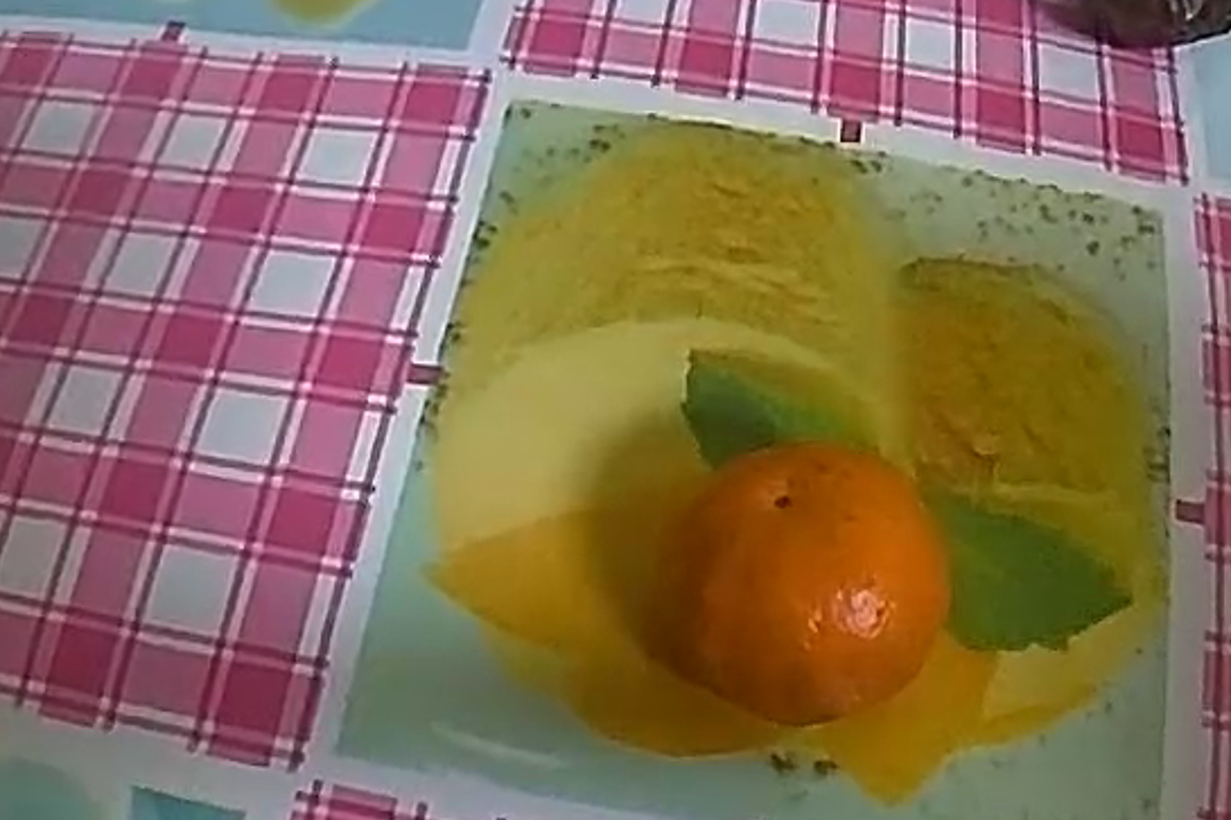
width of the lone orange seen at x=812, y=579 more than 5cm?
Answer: no
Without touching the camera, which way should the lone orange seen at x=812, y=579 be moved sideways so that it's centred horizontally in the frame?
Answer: left
